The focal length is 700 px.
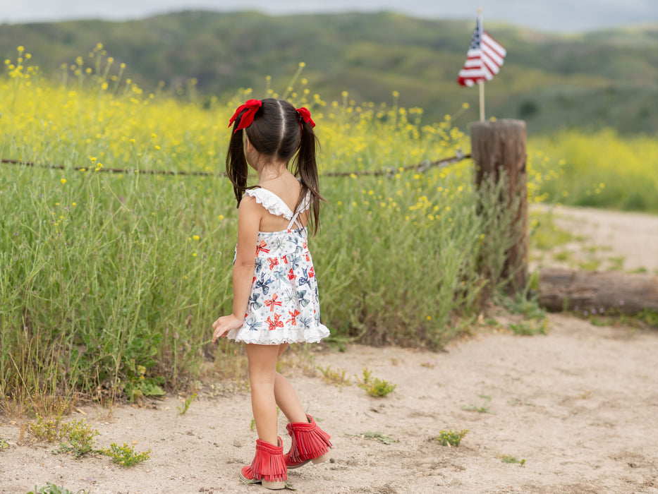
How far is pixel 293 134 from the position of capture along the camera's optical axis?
114 inches

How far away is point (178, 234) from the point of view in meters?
4.02

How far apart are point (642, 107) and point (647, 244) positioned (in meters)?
25.8

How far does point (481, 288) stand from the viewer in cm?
611

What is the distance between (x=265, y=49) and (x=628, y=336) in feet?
250

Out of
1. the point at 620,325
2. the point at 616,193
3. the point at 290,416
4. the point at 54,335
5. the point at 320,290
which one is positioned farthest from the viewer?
the point at 616,193

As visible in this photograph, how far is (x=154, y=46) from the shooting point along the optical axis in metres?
69.2

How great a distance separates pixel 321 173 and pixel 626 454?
113 inches

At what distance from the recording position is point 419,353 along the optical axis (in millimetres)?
5247

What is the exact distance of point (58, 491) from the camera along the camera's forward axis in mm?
2663

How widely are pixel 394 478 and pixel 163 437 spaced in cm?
114

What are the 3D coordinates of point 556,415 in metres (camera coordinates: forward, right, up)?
(4.36, 1.40, -1.03)

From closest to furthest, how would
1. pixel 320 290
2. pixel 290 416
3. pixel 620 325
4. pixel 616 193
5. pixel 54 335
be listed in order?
pixel 290 416 → pixel 54 335 → pixel 320 290 → pixel 620 325 → pixel 616 193

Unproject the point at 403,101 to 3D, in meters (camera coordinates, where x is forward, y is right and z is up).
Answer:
(51.04, 5.40, 10.47)

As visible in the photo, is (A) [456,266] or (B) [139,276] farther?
(A) [456,266]

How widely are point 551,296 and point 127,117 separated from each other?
421cm

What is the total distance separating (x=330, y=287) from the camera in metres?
5.12

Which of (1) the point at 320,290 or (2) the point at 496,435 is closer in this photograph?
(2) the point at 496,435

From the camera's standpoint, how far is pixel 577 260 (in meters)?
8.51

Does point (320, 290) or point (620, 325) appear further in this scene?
point (620, 325)

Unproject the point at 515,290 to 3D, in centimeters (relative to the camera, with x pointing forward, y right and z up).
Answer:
(638, 168, -39)

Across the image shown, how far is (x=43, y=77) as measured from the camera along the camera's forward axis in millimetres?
7580

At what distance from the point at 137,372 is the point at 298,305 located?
1.40 m
